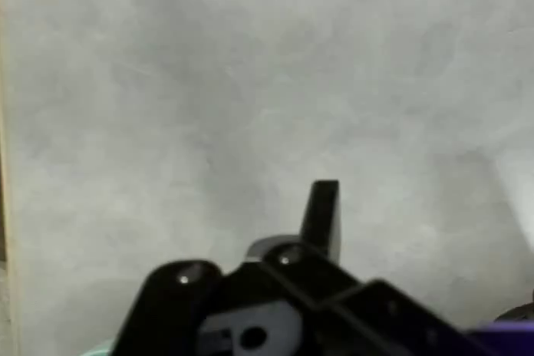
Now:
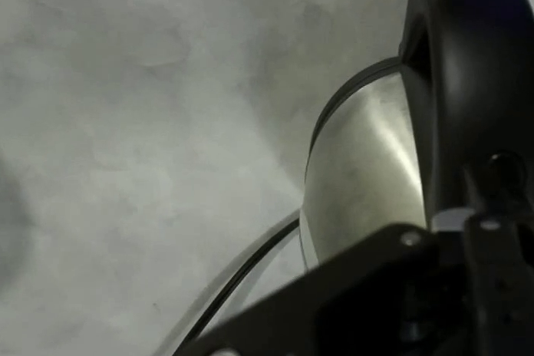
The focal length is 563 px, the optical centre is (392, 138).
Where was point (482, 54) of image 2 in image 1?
out of view
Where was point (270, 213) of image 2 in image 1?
out of view
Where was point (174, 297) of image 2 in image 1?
out of view
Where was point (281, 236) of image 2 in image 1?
out of view
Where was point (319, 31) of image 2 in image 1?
[465, 292]
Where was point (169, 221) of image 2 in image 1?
out of view
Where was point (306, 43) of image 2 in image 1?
[456, 300]
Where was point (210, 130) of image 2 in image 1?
out of view
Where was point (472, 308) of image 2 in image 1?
on the gripper
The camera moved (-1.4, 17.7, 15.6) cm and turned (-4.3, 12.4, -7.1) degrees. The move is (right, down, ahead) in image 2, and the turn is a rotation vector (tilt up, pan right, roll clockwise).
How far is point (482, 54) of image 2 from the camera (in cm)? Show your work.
Match in image 1: out of view, so can't triangulate
Depth ≈ 18.0 cm
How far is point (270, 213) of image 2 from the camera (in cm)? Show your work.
Match in image 1: out of view, so can't triangulate
Depth ≈ 41.9 cm
